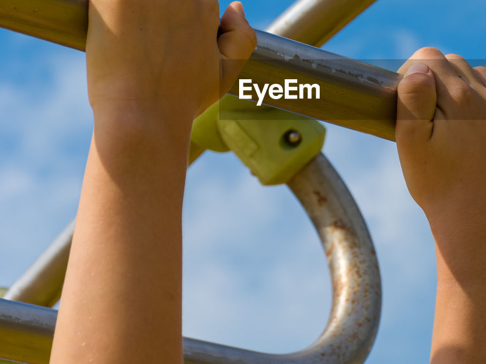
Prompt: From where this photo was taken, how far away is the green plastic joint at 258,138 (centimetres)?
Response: 95.6 cm

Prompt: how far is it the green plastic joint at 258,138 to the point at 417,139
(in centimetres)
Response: 20.6 cm

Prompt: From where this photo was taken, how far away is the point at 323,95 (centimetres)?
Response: 70.6 cm

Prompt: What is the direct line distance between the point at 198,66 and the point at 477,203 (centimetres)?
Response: 17.7 cm

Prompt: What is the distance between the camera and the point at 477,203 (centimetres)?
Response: 80.7 cm

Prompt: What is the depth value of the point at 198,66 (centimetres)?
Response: 72.2 cm

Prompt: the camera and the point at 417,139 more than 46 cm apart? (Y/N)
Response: Y

